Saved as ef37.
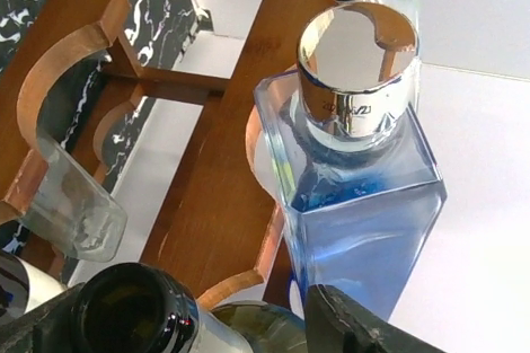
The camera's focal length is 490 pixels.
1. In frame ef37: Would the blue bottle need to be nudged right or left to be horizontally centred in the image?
left
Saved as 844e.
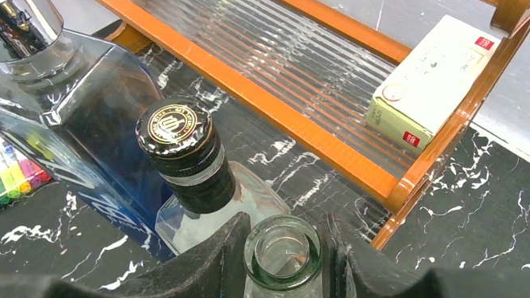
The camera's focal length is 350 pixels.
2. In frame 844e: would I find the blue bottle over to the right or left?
left
